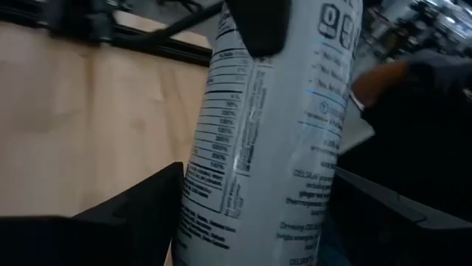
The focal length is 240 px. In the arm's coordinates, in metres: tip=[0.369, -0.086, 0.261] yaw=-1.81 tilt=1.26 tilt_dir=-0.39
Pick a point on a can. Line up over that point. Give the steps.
Can: pixel (259, 174)
Spot straight below the gripper: (259, 177)
Error right in the image ≈ -0.014 m
Error up in the image ≈ -0.022 m
Image right, in the arm's axes = (cos(yaw), sin(yaw)) = (cos(-1.81), sin(-1.81)) = (-0.237, -0.972)
Image up, in the arm's axes = (-sin(yaw), cos(yaw)) = (0.972, -0.237)
Move = error right × image right + error up × image up = -0.014 × (-0.237, -0.972) + (-0.022) × (0.972, -0.237) = (-0.018, 0.019) m
Target = tip + move = (0.369, -0.086) + (-0.018, 0.019) = (0.351, -0.067) m
Length of the move = √((-0.018)² + 0.019²) = 0.026 m
Already lined up (within 0.02 m)? 0.026 ≥ 0.02, so no
